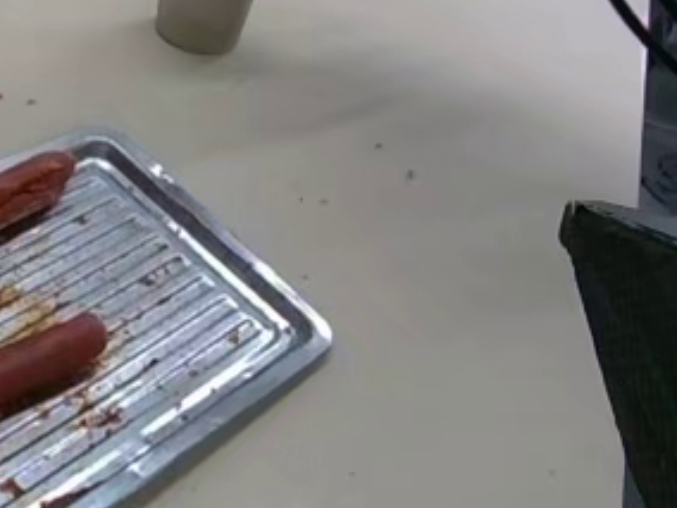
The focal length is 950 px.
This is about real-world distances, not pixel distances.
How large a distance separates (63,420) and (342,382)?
0.337ft

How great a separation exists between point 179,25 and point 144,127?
0.267ft

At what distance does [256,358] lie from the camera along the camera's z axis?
33.3cm

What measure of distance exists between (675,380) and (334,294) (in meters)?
0.290

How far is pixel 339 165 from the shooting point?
1.448 ft

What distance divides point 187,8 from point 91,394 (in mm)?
241

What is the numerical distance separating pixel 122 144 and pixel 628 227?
31.9 cm

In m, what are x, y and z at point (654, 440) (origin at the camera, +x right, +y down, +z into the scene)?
(0.028, 0.017, 0.091)

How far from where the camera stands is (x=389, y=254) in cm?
40.5

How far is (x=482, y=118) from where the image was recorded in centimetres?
51.0

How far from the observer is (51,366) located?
29.2 centimetres

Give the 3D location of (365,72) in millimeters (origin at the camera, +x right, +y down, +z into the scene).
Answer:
(13, -98, 513)

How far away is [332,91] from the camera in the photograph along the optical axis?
48.9 centimetres

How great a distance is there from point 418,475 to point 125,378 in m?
0.102

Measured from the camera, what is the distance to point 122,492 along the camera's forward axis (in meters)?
0.273

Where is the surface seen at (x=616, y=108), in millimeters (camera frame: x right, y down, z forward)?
(154, -83, 558)

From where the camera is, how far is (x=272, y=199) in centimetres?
40.9

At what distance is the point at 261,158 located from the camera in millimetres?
429
